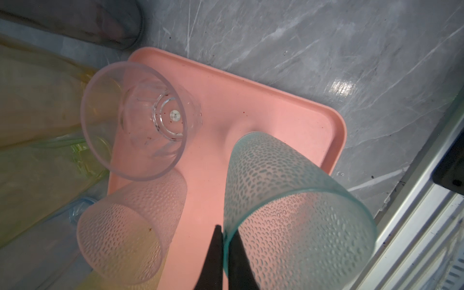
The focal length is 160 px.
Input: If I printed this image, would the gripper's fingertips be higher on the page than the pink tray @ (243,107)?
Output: No.
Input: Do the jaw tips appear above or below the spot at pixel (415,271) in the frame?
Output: Above.
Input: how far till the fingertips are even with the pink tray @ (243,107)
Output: Approx. 0.133 metres.
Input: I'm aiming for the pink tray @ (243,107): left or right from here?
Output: right
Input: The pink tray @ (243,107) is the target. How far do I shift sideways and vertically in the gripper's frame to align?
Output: Right: 0.021 metres / up: 0.034 metres.
